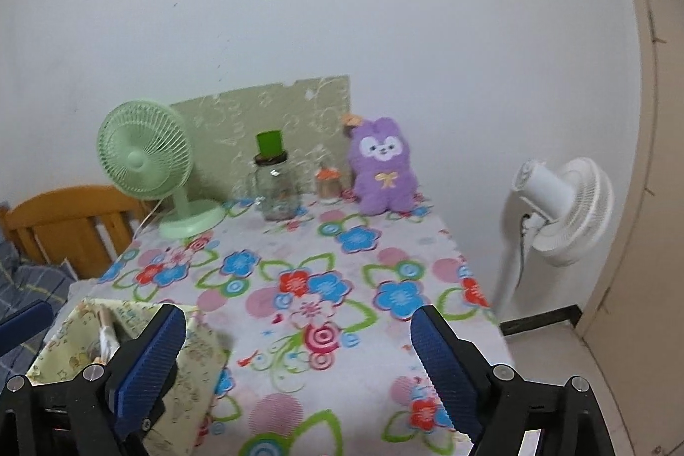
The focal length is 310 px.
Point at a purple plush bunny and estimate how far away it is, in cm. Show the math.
Pixel: (382, 168)
Edges: (352, 171), (410, 163)
Apparent size = √((410 − 352)² + (171 − 163)²) = 59 px
Real size ≈ 12.7 cm
Distance from the camera = focal length × real size ÷ apparent size = 310 × 12.7 ÷ 59 = 66.7 cm
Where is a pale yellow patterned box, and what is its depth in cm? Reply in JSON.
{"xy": [185, 397], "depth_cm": 24.9}
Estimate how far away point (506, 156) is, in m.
0.677
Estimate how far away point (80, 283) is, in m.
0.729
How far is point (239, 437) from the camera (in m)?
0.261
